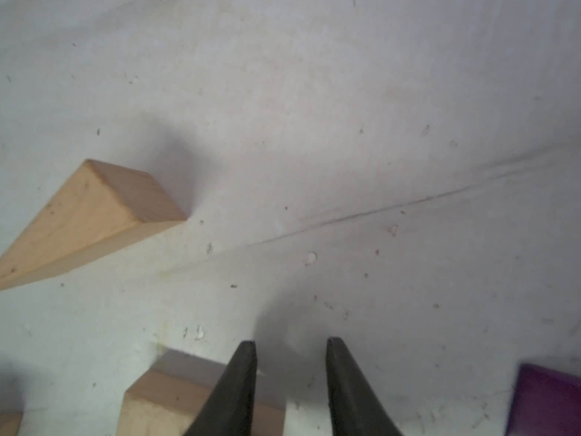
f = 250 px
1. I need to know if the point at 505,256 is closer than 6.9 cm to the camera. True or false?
false
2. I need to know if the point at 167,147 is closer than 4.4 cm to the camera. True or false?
false
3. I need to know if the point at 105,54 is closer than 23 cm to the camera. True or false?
true
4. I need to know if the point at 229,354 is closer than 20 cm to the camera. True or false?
true
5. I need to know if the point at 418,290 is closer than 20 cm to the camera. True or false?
true
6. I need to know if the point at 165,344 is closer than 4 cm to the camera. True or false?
false
